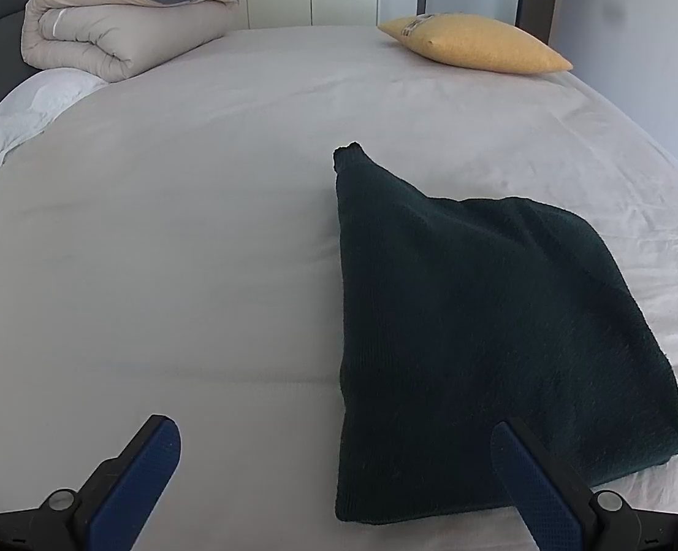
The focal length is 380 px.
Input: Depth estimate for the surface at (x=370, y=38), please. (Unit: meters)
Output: 1.008 meters from the camera.
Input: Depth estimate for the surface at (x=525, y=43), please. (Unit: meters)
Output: 0.712 meters from the camera.
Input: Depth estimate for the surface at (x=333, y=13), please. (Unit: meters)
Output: 1.926 meters from the camera.
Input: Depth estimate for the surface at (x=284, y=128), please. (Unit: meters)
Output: 0.487 meters from the camera.
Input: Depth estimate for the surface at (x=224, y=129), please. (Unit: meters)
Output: 0.502 meters from the camera.
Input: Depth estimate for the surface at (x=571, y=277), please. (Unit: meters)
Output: 0.252 meters from the camera.
